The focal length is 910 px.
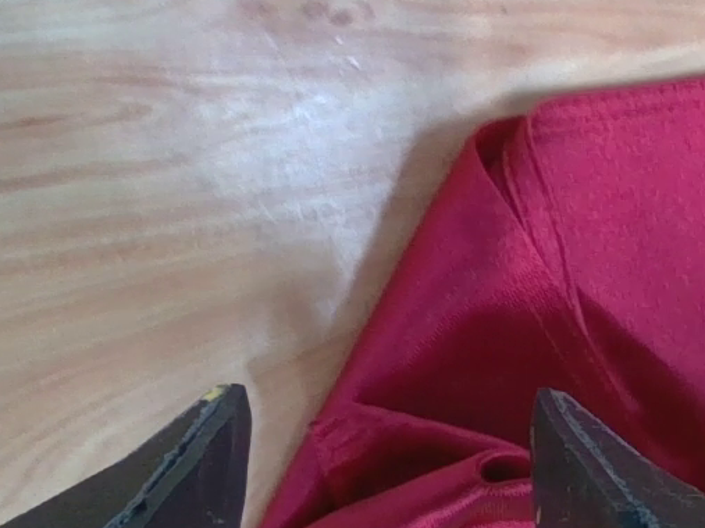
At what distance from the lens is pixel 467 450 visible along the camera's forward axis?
0.654ft

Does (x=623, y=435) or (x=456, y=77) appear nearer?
(x=456, y=77)

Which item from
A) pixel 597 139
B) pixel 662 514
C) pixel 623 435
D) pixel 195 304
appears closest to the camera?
pixel 662 514

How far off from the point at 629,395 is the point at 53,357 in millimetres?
136

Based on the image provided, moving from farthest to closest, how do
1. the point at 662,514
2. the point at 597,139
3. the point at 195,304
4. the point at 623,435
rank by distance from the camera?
1. the point at 623,435
2. the point at 597,139
3. the point at 195,304
4. the point at 662,514

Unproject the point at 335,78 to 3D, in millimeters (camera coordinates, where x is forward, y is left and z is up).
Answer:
(176, 3, 36)

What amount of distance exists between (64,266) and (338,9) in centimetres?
6.9

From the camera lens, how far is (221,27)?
0.165 meters

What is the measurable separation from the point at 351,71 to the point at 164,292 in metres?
0.055

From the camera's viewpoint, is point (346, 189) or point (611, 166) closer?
point (346, 189)

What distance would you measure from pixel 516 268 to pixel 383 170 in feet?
0.128

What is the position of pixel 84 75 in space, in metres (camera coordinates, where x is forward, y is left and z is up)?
(0.158, 0.046, 0.032)

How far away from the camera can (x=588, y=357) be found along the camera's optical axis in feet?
0.697

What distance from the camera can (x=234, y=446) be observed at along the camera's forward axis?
0.136m

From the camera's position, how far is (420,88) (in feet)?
0.599

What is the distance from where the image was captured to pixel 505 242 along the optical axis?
0.195 m

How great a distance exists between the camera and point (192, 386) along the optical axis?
0.179 m

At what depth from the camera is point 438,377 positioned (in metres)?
0.199

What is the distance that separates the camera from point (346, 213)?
183 millimetres

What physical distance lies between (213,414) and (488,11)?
0.338 feet

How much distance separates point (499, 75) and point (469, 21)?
0.043ft

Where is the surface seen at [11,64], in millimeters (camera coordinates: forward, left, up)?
(154, 56, 33)
